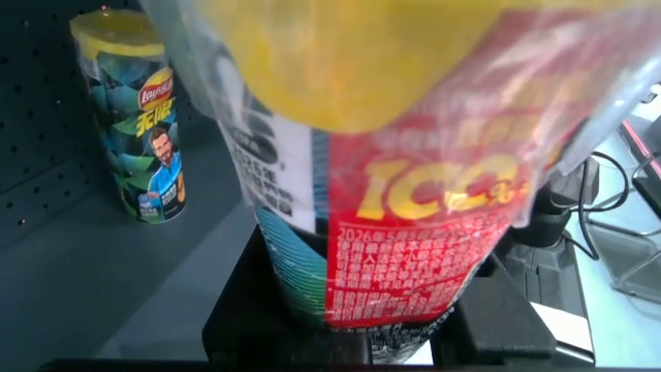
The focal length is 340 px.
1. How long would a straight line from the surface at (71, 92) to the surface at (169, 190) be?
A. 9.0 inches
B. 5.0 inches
B
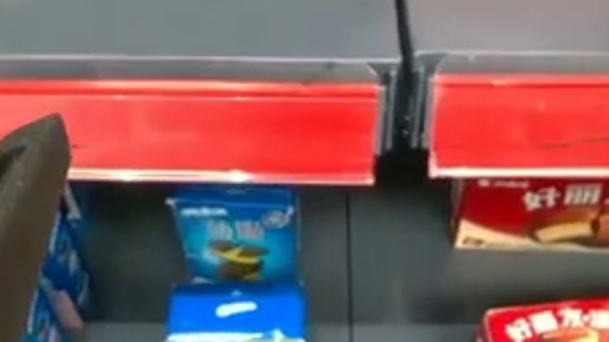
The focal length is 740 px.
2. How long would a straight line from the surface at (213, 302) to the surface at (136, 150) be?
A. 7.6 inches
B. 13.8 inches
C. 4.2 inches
A
